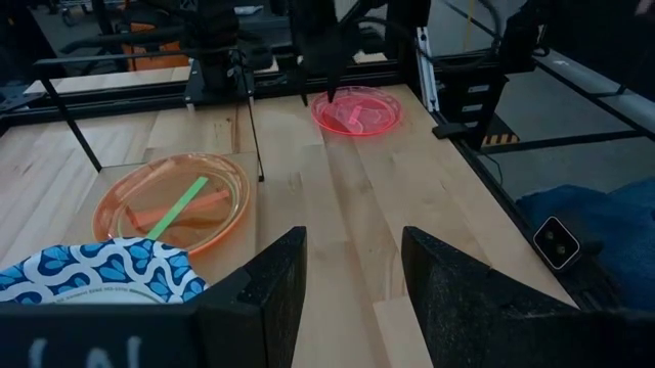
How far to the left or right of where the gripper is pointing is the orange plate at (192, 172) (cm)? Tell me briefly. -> Estimate: 17.1 centimetres to the left.
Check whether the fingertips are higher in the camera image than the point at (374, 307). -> Yes.
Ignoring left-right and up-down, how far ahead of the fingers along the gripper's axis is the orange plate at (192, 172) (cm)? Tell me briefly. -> Roughly 27.2 centimetres ahead of the tips.
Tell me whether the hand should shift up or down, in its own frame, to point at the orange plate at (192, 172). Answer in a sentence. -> Move the gripper down.
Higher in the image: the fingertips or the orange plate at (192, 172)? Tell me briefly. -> The orange plate at (192, 172) is higher in the image.
